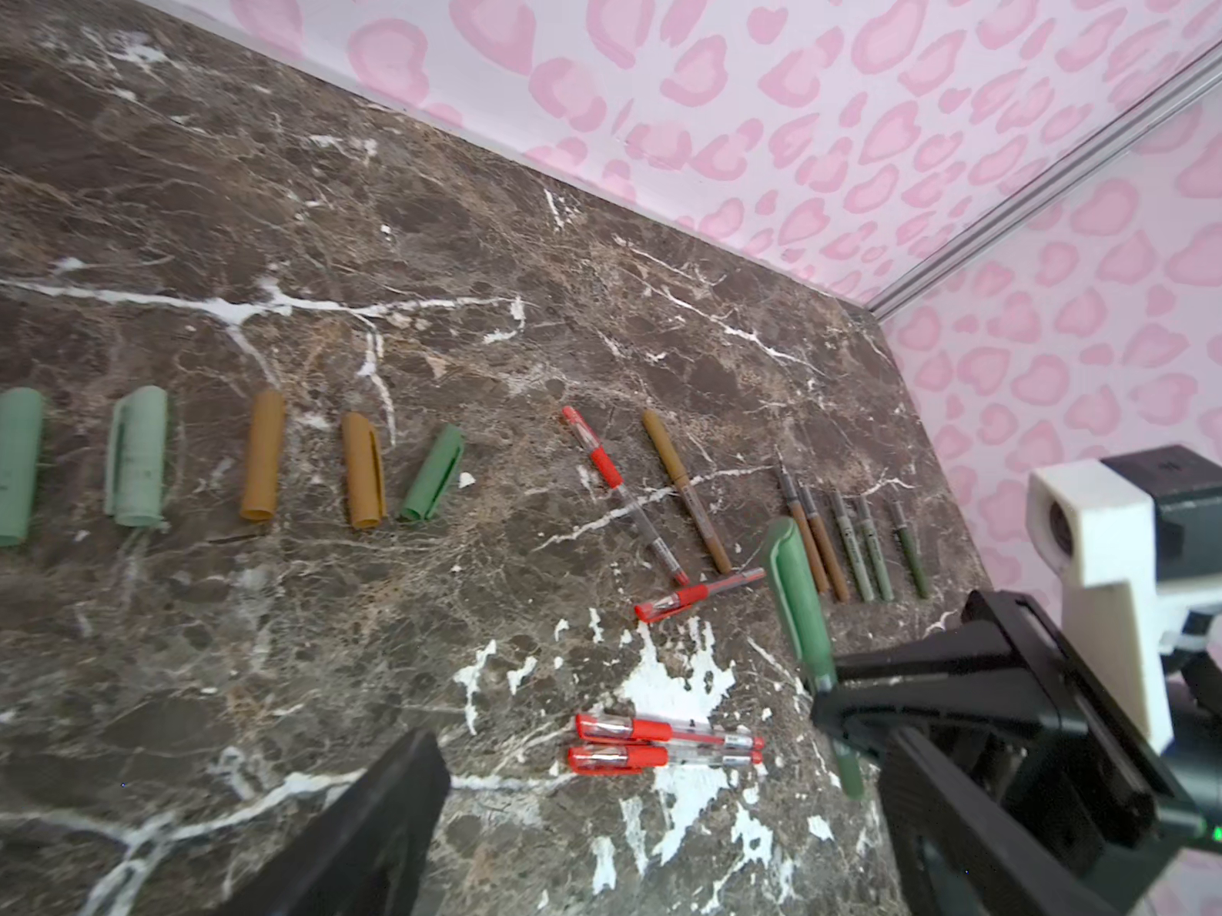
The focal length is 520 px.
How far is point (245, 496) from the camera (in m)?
0.23
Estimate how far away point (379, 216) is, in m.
0.35
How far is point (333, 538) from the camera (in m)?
0.26
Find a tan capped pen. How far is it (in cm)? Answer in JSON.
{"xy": [685, 487], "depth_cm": 41.6}
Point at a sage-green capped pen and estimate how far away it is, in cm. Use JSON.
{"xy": [805, 616], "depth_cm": 19.8}
